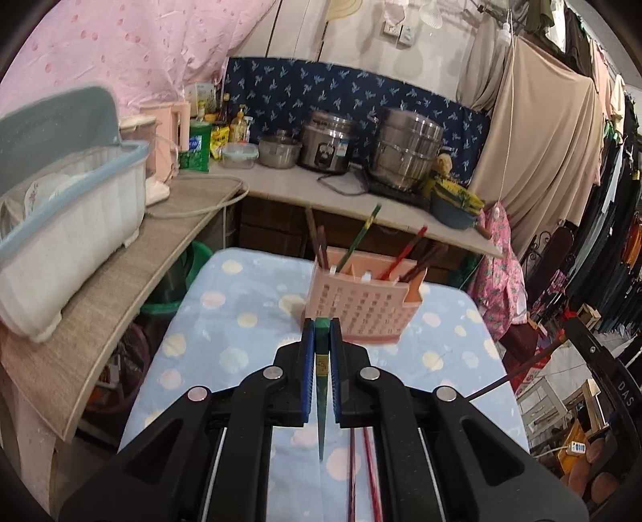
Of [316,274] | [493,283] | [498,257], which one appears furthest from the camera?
[493,283]

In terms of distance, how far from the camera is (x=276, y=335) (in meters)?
0.394

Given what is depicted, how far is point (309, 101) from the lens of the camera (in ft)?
3.474

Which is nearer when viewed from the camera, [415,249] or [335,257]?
[335,257]

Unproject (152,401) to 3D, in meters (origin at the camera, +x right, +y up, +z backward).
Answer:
(-0.236, -0.197, -0.242)

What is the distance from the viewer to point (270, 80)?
99.3cm

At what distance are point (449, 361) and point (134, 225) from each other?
659mm

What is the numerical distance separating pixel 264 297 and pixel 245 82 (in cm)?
117.1

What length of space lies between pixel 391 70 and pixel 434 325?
1.281 meters

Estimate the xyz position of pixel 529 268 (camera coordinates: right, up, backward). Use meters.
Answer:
(1.297, -0.048, -1.135)

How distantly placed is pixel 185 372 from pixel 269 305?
198 mm

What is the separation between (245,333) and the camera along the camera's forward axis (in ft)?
1.252

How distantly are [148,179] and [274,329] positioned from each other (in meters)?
0.502

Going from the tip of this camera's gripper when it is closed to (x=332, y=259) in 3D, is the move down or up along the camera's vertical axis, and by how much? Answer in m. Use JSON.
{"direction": "up", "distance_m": 0.035}

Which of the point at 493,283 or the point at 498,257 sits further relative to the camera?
the point at 493,283

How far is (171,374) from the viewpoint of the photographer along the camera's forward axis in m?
0.285

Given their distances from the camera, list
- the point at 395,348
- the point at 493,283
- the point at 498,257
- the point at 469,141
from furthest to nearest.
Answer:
the point at 469,141
the point at 493,283
the point at 498,257
the point at 395,348

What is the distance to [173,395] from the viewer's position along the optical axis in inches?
10.30

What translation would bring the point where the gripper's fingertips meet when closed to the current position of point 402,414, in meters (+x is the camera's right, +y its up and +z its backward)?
(0.022, -0.006, 0.077)

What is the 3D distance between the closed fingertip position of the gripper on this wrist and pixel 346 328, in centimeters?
27.6

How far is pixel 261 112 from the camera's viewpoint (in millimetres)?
1121

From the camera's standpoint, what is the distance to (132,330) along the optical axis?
49.3cm

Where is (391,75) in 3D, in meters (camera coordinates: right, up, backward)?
(0.377, 0.998, -1.019)

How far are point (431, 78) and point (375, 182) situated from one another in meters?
0.798

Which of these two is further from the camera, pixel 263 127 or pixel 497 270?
pixel 263 127

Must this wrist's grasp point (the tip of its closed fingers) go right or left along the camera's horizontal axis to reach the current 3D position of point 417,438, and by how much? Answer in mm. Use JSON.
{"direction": "right", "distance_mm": 23}

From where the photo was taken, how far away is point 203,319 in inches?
14.96
